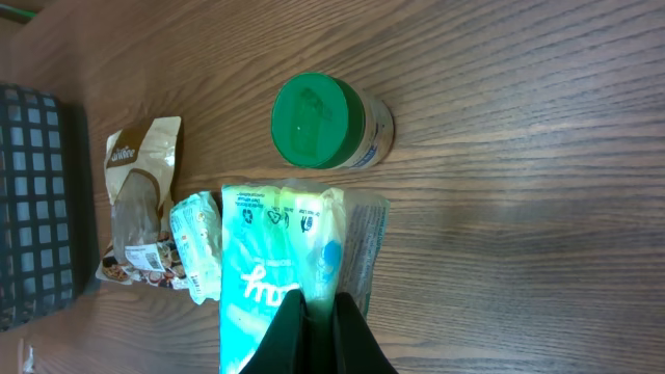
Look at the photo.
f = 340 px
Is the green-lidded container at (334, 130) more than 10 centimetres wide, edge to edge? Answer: No.
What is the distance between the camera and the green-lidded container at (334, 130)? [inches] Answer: 8.6 inches.
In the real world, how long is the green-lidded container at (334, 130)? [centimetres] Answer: 9.6 centimetres.
